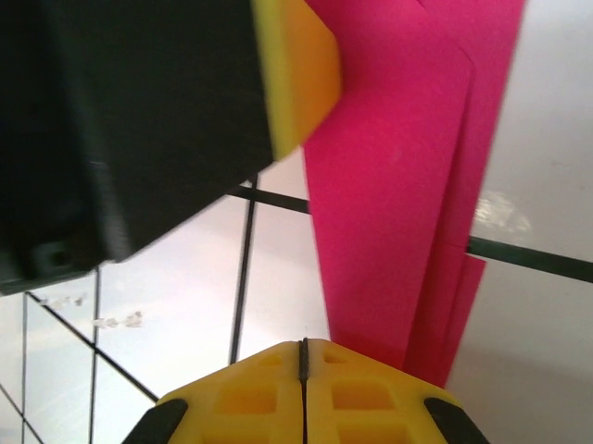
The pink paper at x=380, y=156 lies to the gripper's right.
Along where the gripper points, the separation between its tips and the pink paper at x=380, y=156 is 2.4cm.
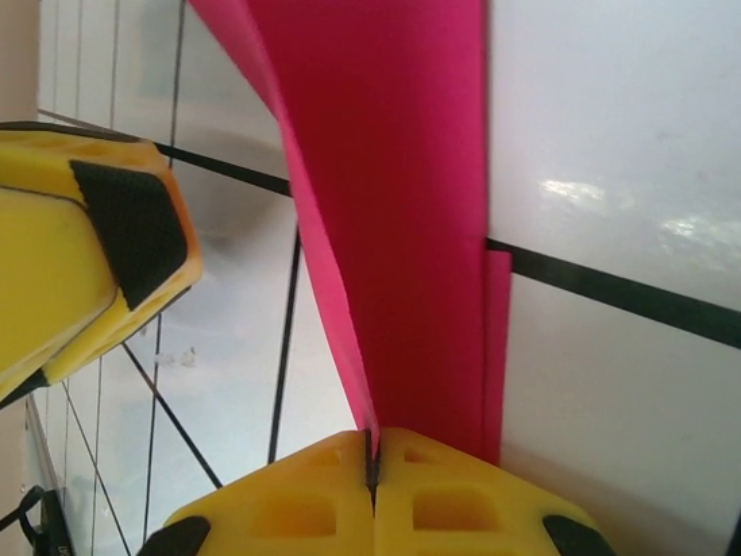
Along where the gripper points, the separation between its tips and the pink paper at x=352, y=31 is 3.5cm.
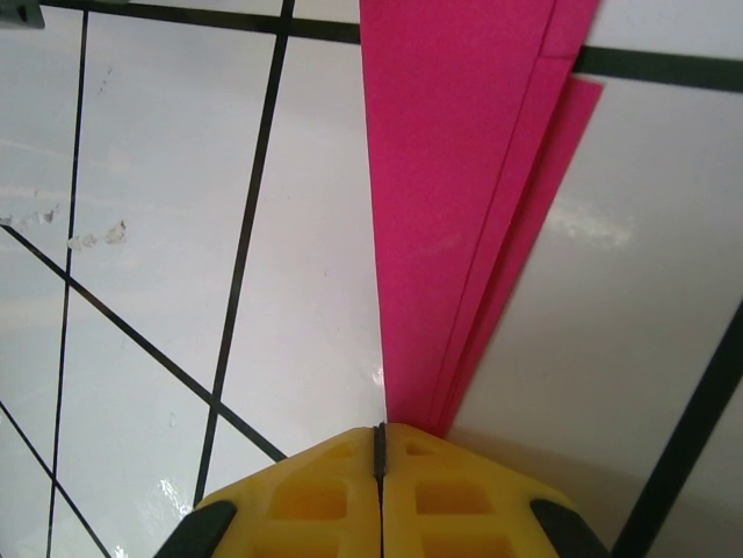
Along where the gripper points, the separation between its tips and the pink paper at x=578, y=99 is 0.7cm.
